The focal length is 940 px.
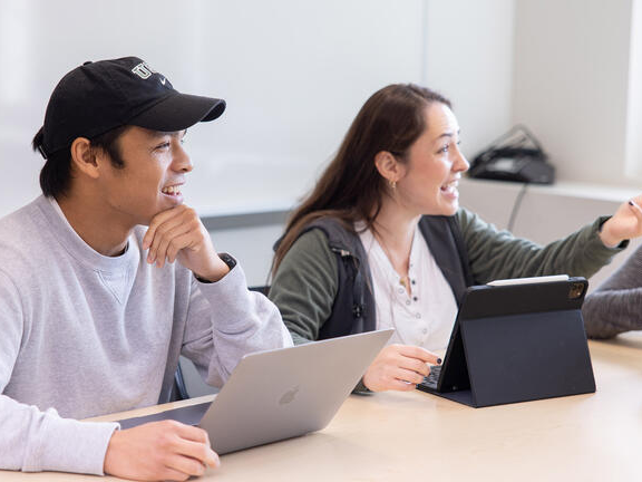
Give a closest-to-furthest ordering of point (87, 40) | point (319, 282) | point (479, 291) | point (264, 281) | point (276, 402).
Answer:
1. point (276, 402)
2. point (479, 291)
3. point (319, 282)
4. point (87, 40)
5. point (264, 281)

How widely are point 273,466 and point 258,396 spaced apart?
110 millimetres

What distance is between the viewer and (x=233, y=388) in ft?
4.25

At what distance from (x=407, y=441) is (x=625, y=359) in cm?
71

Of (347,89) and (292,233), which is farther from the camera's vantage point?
(347,89)

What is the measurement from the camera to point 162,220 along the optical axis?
5.31 ft

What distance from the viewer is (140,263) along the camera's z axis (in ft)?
5.66

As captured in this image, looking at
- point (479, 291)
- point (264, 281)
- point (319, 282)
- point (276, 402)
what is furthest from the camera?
point (264, 281)

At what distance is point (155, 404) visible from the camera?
1.75 meters

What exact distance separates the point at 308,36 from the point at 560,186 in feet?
3.66

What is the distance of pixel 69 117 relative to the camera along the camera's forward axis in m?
1.56

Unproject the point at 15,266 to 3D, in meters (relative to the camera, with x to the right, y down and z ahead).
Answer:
(-0.49, 0.04, 1.49)

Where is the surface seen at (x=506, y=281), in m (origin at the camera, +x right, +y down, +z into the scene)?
(0.33, 0.07, 1.69)

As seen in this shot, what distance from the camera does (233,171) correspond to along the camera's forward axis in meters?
3.23

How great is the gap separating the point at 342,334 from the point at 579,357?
0.56 meters

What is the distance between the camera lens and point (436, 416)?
1.61m

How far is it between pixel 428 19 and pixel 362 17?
0.32 m

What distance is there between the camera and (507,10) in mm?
3828

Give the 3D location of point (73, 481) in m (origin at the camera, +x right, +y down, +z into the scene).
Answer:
(-0.34, 0.33, 1.26)

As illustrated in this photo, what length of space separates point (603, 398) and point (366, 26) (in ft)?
6.88

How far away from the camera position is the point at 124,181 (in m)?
1.61

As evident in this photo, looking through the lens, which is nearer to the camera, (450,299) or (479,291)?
(479,291)

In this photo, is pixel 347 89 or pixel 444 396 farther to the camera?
pixel 347 89
